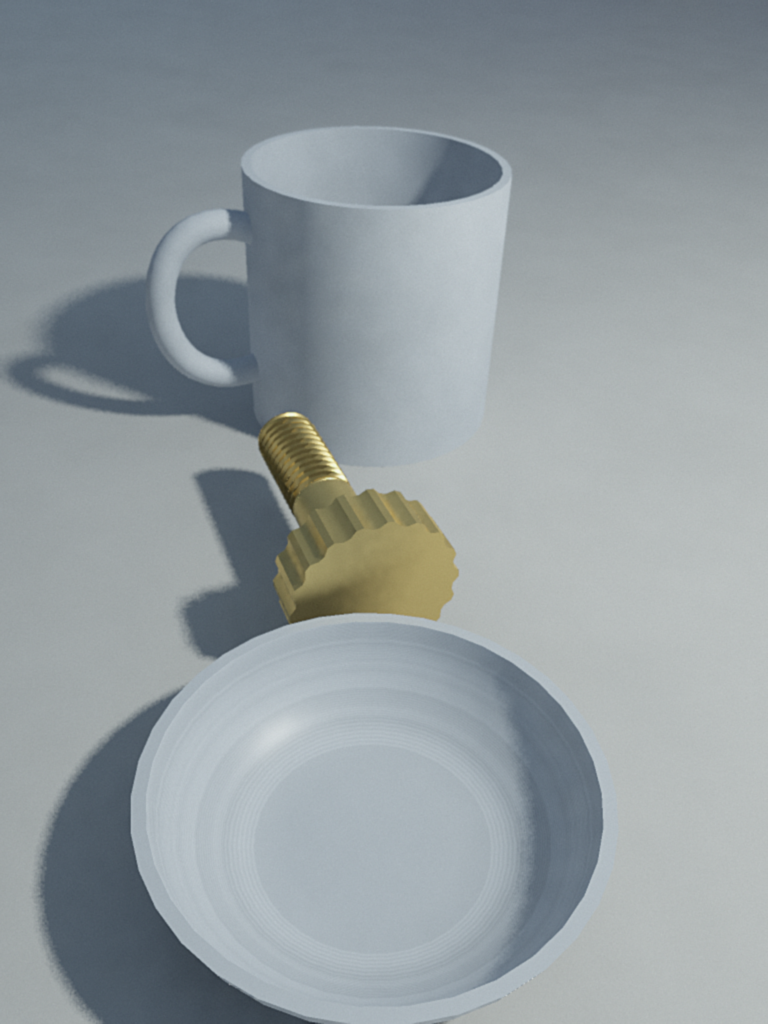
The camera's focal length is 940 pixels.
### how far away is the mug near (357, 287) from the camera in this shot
29.9 cm

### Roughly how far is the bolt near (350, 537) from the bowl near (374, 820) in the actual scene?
6.7 cm

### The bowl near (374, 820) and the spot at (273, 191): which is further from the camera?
the spot at (273, 191)

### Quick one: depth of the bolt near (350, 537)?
23.4 cm

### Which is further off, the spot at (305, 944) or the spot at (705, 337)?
the spot at (705, 337)

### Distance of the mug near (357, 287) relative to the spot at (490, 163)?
7.8 cm

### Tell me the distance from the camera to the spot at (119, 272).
46.9 cm

